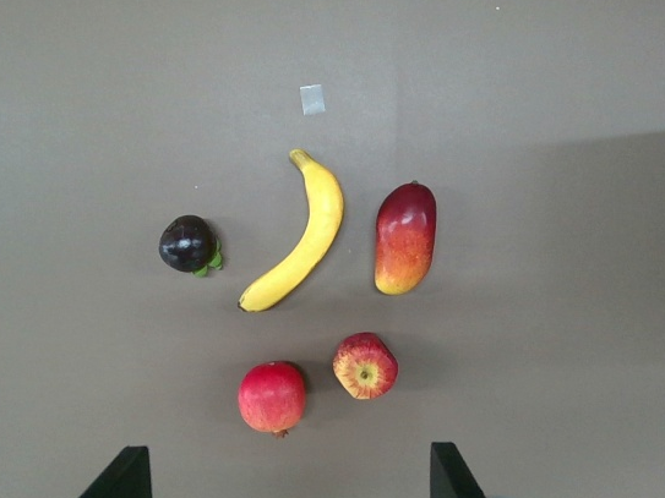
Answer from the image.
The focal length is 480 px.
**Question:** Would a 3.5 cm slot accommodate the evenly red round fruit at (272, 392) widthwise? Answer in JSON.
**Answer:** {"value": false}

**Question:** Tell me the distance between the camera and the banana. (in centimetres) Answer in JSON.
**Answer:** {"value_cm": 52.3}

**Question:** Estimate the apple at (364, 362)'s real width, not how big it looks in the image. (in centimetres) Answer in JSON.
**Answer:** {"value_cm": 6.2}

